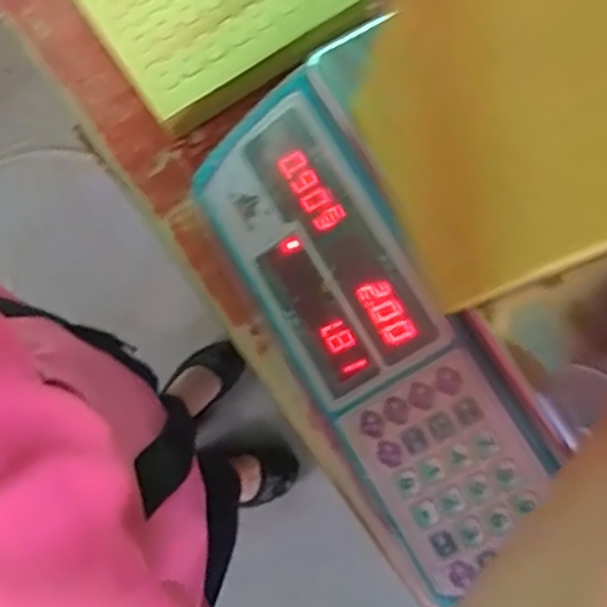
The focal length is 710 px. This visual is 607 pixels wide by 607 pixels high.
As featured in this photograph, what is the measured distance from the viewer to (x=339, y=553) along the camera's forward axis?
122.2 cm

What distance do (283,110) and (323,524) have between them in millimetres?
975

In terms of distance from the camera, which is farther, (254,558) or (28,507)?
(254,558)

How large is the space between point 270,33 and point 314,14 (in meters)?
0.031

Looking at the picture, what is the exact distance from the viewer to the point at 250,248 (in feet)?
1.384

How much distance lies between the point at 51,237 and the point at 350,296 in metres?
1.161

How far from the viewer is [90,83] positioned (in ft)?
1.575

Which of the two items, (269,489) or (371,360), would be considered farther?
(269,489)

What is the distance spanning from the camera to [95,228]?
4.721 ft

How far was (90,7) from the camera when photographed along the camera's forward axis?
17.87 inches

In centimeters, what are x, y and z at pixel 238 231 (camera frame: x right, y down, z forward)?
(-3.9, -4.4, 42.3)

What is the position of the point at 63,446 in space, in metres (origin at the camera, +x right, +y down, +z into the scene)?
(-0.094, 0.055, 0.287)

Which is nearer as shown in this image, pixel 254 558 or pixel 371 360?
pixel 371 360

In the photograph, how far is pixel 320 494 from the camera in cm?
126.0

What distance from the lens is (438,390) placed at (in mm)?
383

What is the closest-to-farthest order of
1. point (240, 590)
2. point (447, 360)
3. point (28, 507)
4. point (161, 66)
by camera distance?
1. point (28, 507)
2. point (447, 360)
3. point (161, 66)
4. point (240, 590)

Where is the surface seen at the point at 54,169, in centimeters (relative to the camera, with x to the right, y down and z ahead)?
(-48.9, -26.6, 138.4)

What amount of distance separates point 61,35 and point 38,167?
962 millimetres

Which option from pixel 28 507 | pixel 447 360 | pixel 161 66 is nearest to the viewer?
pixel 28 507

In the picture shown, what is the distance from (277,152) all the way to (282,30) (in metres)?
0.101

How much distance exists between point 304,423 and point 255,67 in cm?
22.5

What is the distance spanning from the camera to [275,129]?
0.399 meters

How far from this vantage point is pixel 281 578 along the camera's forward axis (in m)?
1.242
